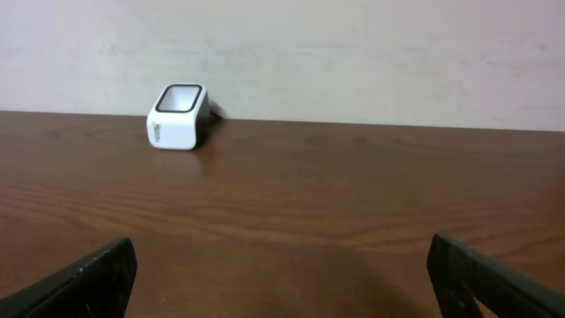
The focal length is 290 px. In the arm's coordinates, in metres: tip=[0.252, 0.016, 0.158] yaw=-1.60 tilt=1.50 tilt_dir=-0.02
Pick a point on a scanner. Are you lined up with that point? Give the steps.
Scanner: pixel (179, 117)
Where the gripper would land if it went straight down: below the image
Error right in the image ≈ -0.173 m
Error up in the image ≈ 0.380 m
Image right, in the arm's axes = (cos(yaw), sin(yaw)) = (cos(-1.60), sin(-1.60)) = (-0.029, -1.000)
Image up, in the arm's axes = (-sin(yaw), cos(yaw)) = (1.000, -0.029)
Move = error right × image right + error up × image up = -0.173 × (-0.029, -1.000) + 0.380 × (1.000, -0.029) = (0.385, 0.162) m
Goal = tip + move = (0.252, 0.016) + (0.385, 0.162) = (0.637, 0.178) m
Length of the move = √(0.385² + 0.162²) = 0.418 m
Lined up (within 0.02 m)? 0.418 ≥ 0.02, so no
